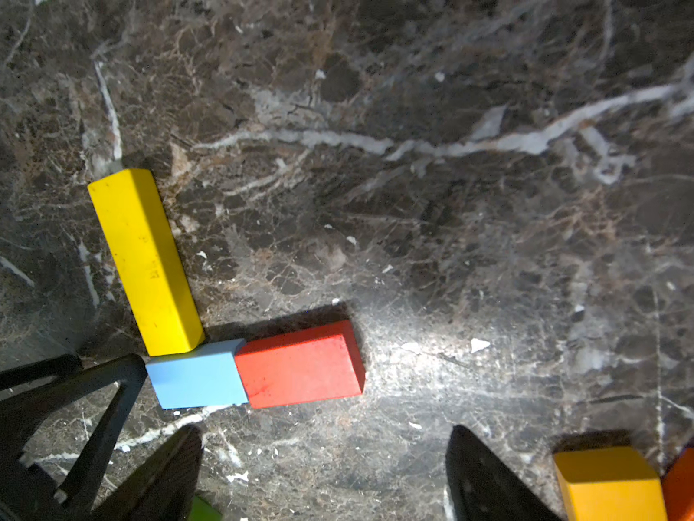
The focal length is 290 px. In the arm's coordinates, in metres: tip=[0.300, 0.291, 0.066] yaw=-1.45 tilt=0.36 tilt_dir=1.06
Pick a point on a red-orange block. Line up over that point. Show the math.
Red-orange block: at (299, 365)
Where the gripper would land: (348, 365)
Offset right in the picture: about -0.024 m
Offset up in the picture: about -0.004 m
Picture right, in the arm's axes = (cos(yaw), sin(yaw)) = (cos(-1.45), sin(-1.45)) = (0.121, -0.993)
Picture up, in the arm's axes = (-sin(yaw), cos(yaw)) = (0.993, 0.121)
Move = offset right * picture right + offset up * picture up = -0.024 * (0.121, -0.993) + (-0.004) * (0.993, 0.121) = (-0.007, 0.023) m
New position = tip + move = (0.300, 0.291) + (-0.007, 0.023) = (0.293, 0.314) m
Length of the move = sqrt((-0.007)^2 + 0.023^2) = 0.024 m
Lined up before the move (within 0.02 m)? 0.024 >= 0.02, so no
